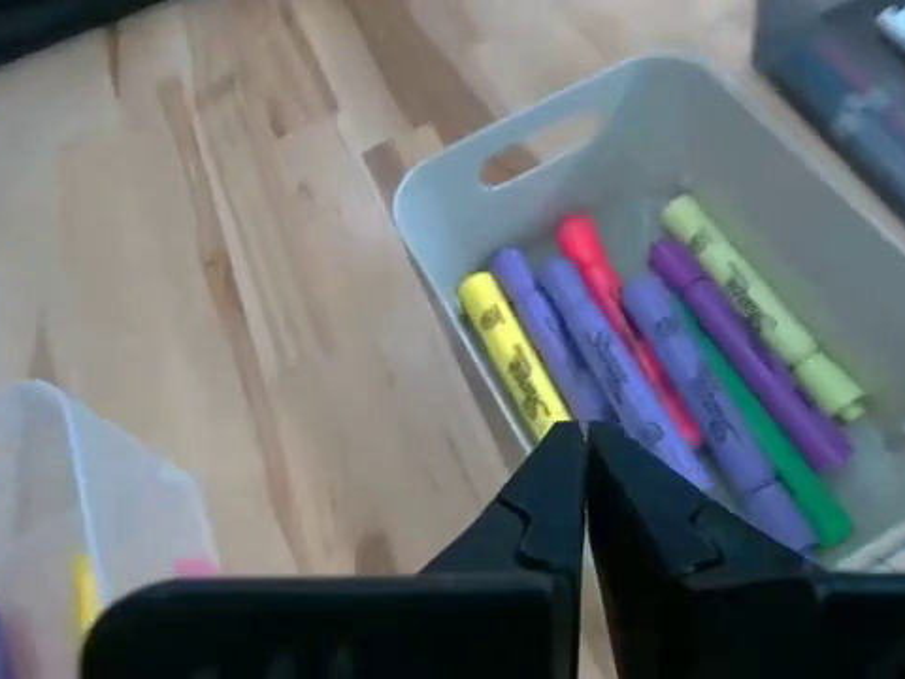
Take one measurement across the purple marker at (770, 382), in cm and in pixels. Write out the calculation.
Actual size ≈ 12.0 cm
Edge pixels: (655, 243), (839, 465)
Size in the image = sqrt((839 - 655)^2 + (465 - 243)^2) = 288 px
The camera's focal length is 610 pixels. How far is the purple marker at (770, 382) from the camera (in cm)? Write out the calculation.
Depth = focal length * actual size / size in the image = 610 * 12.0 / 288 = 25.4 cm
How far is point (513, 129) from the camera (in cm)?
24.5
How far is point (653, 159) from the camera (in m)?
0.283
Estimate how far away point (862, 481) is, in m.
0.235
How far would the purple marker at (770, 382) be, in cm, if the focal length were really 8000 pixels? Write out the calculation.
Depth = focal length * actual size / size in the image = 8000 * 12.0 / 288 = 333.3 cm
